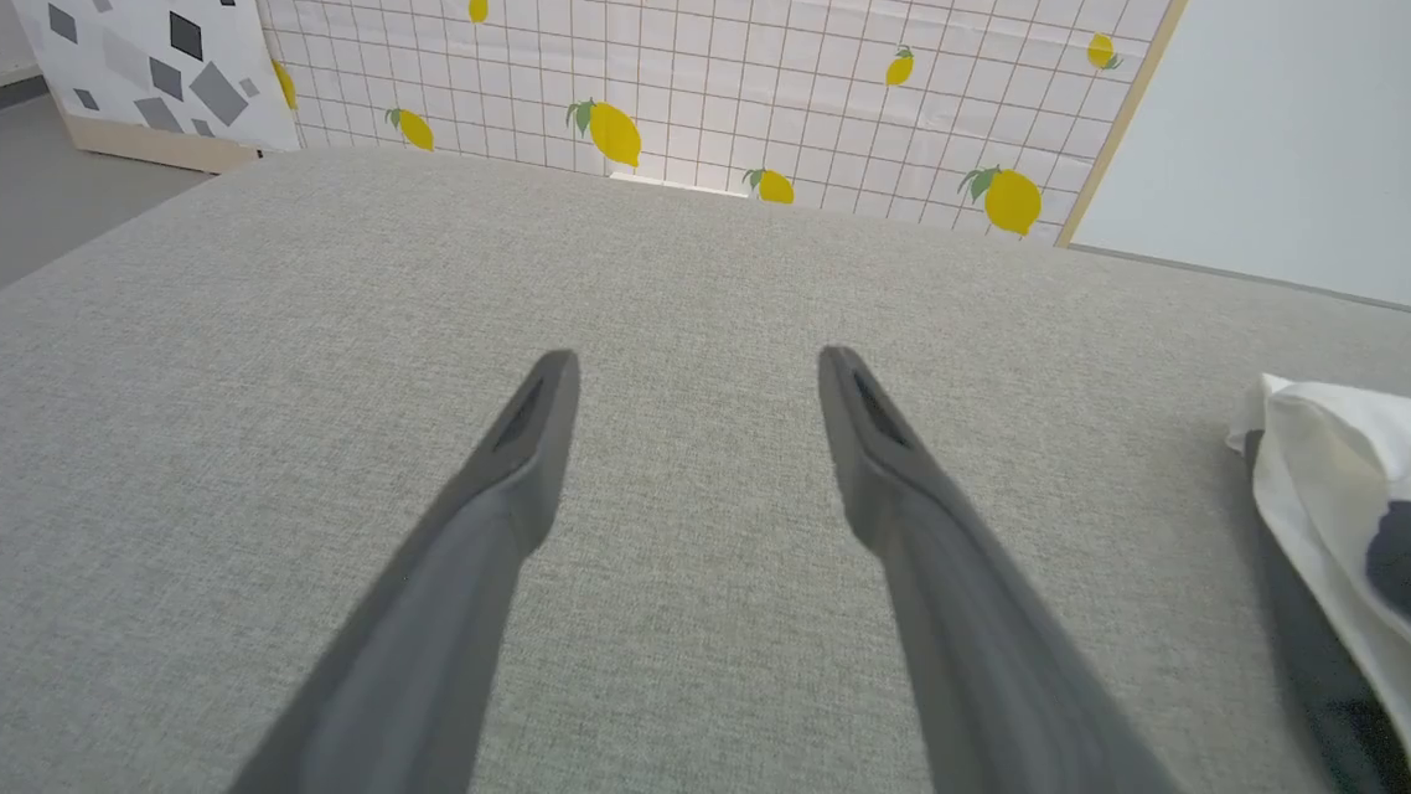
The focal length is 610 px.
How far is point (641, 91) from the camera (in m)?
0.861
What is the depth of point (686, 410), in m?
0.245
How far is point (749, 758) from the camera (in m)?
0.154
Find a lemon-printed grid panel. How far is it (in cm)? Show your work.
Position in the image: (688, 51)
Edges: (289, 71), (1137, 71)
Apparent size = 1137 - 289 = 848 px
Real size ≈ 119.3 cm
Distance = focal length · real size / apparent size = 610 · 119.3 / 848 = 85.8 cm
